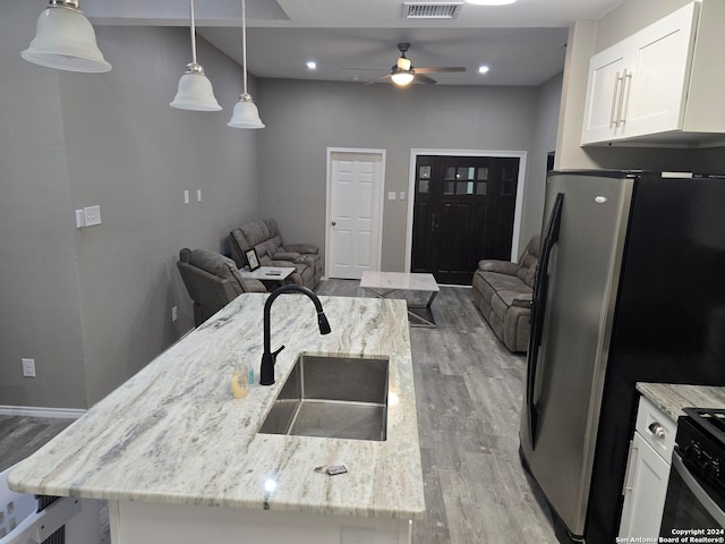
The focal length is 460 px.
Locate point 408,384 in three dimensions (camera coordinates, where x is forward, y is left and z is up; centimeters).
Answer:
(166, -17, -41)

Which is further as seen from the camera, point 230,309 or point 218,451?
point 230,309

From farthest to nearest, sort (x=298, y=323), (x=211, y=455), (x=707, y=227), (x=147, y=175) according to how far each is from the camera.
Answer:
(x=147, y=175), (x=298, y=323), (x=707, y=227), (x=211, y=455)

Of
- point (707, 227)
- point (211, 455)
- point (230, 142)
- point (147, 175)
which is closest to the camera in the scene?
point (211, 455)

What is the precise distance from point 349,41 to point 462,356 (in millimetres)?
3317

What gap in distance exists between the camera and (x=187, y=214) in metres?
4.46

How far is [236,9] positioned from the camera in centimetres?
305

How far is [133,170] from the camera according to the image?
135 inches

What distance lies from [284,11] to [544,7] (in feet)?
5.06

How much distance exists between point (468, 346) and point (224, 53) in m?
4.23

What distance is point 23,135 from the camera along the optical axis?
8.95 ft

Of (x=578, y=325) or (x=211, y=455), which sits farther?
(x=578, y=325)

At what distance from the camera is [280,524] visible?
1144 millimetres

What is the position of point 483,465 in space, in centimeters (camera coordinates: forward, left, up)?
(271, -71, -114)

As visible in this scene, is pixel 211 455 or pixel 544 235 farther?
pixel 544 235

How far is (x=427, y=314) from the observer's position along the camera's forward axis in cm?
551

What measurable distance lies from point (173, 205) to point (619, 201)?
3611 millimetres

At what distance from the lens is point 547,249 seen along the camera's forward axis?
2227 mm

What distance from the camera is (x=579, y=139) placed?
9.34 ft

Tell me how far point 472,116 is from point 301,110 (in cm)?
250

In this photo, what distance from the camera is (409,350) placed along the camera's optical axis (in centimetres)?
199

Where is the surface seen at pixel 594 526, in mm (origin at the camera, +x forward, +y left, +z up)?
(1937, -975, -1071)

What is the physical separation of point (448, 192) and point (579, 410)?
17.3ft
